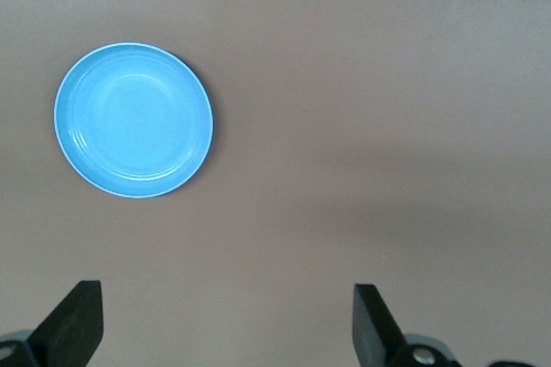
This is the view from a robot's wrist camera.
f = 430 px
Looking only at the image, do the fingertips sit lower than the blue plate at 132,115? yes
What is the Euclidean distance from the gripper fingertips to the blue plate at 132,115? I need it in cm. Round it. 43
